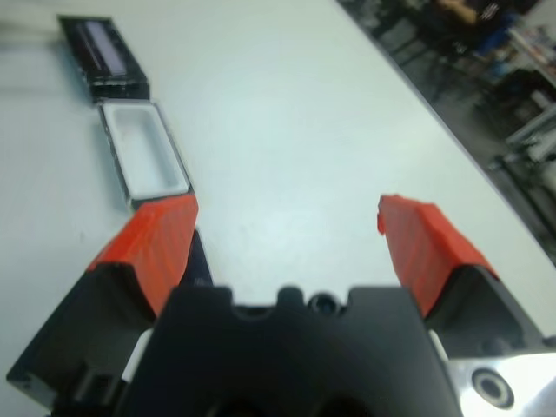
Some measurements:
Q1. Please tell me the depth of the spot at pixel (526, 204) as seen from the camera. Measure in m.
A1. 2.035 m

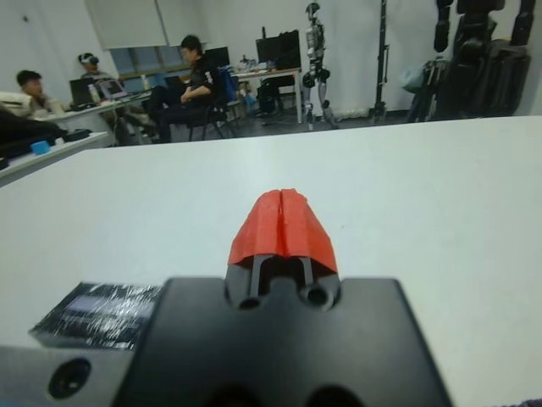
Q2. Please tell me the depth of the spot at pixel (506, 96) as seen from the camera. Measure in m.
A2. 1.658 m

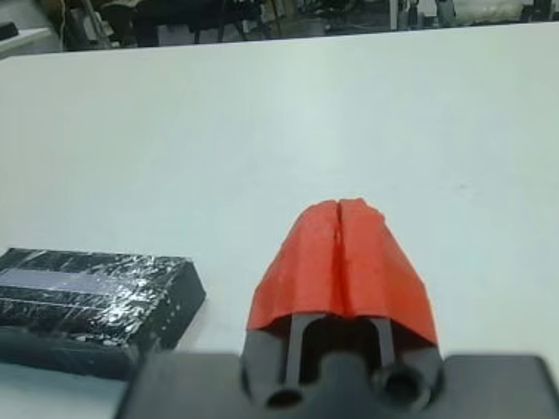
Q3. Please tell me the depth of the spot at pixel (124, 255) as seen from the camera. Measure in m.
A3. 0.232 m

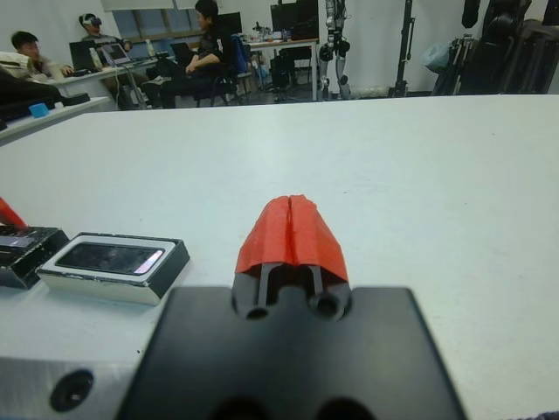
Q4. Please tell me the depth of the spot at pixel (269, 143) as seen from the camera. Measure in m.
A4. 0.437 m

